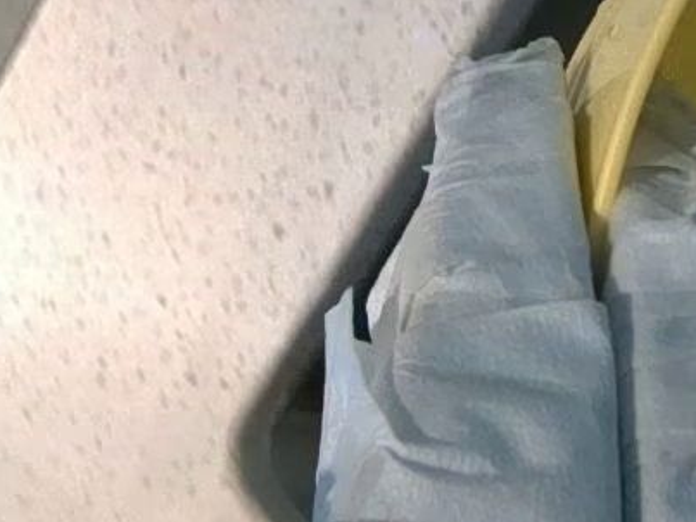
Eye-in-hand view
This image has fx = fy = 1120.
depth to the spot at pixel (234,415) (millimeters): 291
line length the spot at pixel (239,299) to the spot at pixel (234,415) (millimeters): 29
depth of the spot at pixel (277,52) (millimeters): 294
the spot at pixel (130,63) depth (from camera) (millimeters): 327
